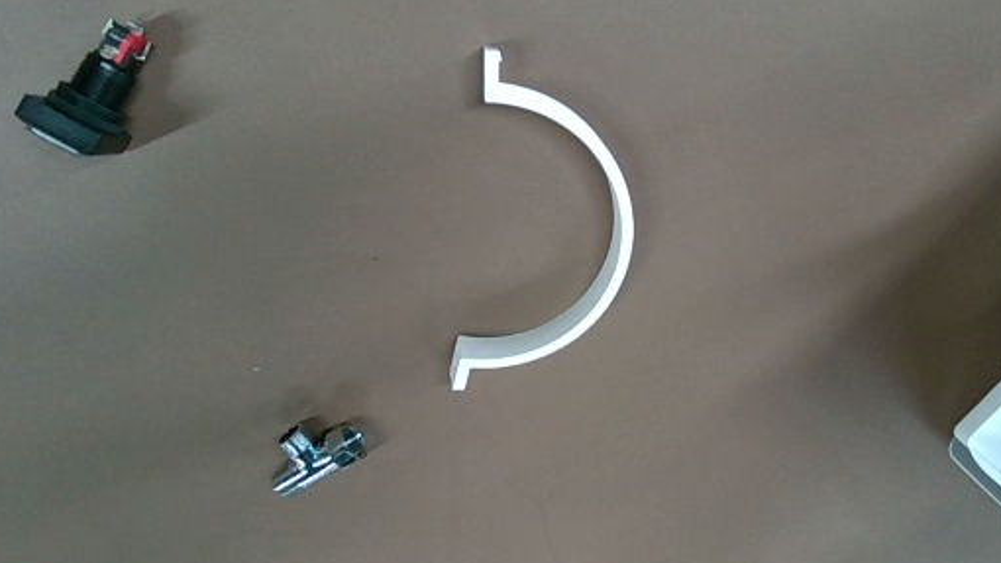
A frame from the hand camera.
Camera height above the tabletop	16.6 inches
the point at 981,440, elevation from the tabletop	0.9 inches
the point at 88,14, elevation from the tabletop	0.0 inches
